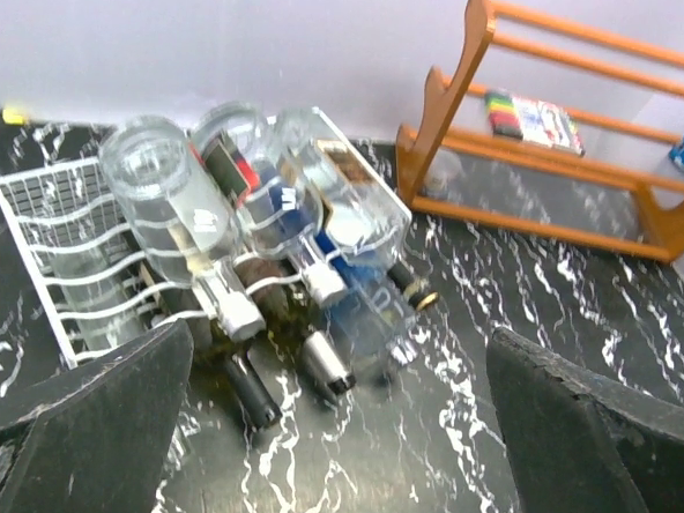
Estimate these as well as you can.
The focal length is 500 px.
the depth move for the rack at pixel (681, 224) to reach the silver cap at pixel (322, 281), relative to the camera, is closer
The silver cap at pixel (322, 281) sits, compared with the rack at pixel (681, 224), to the left in the photo.
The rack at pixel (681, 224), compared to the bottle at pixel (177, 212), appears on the right side in the image.
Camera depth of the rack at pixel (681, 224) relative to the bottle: farther.
